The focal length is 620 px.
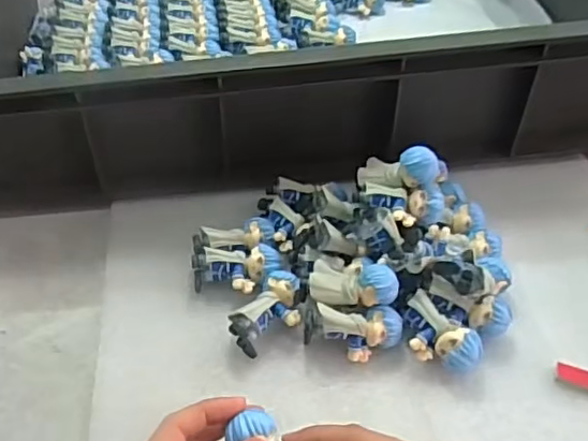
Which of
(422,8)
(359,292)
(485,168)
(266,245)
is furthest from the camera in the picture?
(422,8)

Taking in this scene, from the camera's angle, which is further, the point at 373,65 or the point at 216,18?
the point at 216,18

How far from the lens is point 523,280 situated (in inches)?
18.09

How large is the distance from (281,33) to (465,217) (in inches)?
11.68

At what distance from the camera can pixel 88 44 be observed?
0.647 metres

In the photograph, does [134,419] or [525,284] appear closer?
[134,419]

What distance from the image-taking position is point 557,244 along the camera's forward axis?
49.1 centimetres

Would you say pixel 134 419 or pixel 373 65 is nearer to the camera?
pixel 134 419

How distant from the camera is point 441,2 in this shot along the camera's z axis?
760mm

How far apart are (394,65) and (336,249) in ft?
0.468

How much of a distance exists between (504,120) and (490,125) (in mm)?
12

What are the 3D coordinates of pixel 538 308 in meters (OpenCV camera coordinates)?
(0.167, 0.061, 0.445)

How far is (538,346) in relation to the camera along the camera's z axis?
42.5 cm

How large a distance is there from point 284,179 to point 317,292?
4.77 inches

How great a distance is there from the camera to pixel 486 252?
45.3cm

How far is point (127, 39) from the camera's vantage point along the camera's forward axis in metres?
0.653

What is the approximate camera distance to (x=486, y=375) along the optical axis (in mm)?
408

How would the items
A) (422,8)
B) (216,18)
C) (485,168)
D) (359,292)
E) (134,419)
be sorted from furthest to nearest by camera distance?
(422,8)
(216,18)
(485,168)
(359,292)
(134,419)

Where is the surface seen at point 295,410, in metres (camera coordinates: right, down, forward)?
(0.000, 0.118, 0.382)

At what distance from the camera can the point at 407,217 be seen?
0.440m

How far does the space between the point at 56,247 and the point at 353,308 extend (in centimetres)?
24.2

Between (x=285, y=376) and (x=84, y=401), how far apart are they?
5.19 inches

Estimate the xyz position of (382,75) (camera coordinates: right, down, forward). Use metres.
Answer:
(0.065, -0.108, 0.475)
